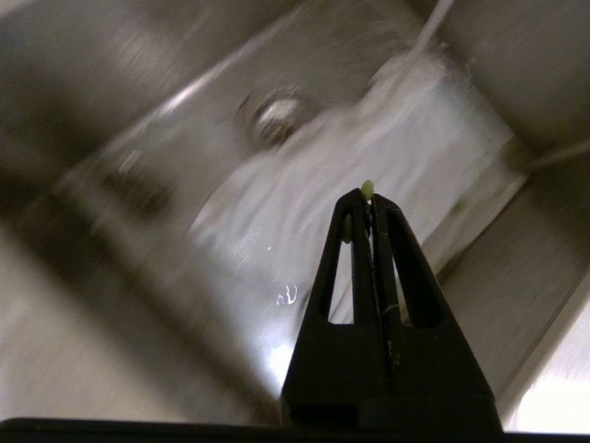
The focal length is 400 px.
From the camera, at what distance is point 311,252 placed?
0.466 meters

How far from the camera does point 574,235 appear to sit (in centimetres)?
37.2

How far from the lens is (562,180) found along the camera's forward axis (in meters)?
0.473

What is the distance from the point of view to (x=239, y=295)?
46.2 centimetres

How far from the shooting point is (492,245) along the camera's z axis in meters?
0.471

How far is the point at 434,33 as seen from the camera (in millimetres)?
528

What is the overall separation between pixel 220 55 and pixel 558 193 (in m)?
0.443

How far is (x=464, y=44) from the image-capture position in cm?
51.2

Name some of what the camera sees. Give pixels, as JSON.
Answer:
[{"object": "steel sink", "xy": [120, 123]}]

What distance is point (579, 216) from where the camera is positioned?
39.3 cm

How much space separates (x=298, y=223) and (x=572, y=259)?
0.285 m

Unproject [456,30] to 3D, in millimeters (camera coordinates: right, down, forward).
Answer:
(216, -256, 510)

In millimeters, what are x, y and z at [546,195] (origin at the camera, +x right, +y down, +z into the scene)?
(320, -33, 477)
